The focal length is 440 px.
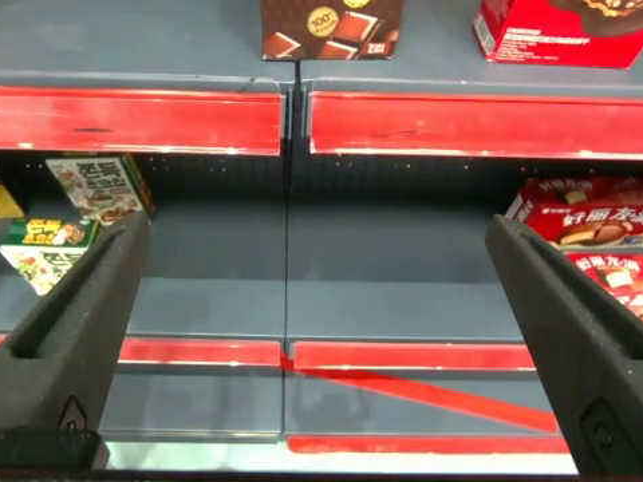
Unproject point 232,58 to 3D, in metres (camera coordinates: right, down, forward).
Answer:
(-0.058, -0.118, 0.278)

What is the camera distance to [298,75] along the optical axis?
276mm

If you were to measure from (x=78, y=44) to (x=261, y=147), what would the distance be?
0.465ft

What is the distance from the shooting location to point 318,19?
0.848ft

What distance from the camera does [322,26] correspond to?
262mm

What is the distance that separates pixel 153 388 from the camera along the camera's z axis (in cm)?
90.2

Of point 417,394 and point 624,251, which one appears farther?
point 417,394

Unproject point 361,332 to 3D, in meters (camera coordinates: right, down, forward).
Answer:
(0.053, 0.126, 0.602)

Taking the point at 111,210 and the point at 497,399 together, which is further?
the point at 497,399

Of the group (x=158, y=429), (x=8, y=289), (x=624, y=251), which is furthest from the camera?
(x=158, y=429)

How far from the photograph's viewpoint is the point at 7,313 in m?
0.565

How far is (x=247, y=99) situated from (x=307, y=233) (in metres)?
0.440

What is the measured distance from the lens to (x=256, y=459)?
0.887 meters

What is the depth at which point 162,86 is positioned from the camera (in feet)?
0.850

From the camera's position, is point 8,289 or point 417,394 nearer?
point 8,289

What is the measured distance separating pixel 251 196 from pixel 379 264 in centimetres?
24.4

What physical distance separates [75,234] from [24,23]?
24.0 cm

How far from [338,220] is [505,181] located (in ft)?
0.954

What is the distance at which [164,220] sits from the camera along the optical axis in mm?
690

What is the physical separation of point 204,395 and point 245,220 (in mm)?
431

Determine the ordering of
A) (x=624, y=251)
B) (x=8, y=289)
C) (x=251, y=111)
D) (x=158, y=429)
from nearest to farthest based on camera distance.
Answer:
(x=251, y=111), (x=8, y=289), (x=624, y=251), (x=158, y=429)

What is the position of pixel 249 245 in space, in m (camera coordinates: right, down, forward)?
(-0.112, 0.007, 0.672)

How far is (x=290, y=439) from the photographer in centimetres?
88.4
